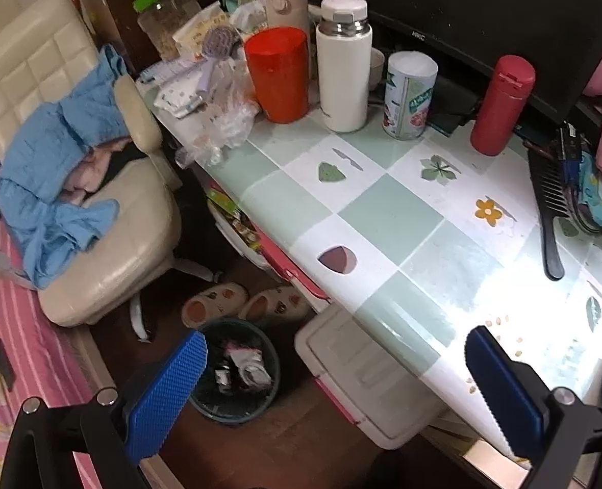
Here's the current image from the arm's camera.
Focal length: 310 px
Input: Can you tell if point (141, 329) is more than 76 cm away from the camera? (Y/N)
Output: Y
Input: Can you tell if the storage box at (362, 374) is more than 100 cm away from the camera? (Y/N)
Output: N
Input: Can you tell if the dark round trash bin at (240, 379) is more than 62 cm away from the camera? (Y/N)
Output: Y
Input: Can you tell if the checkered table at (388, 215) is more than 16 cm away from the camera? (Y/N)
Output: Y
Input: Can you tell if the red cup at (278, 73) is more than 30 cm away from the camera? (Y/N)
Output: Y
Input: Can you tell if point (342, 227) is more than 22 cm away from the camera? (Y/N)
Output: Y
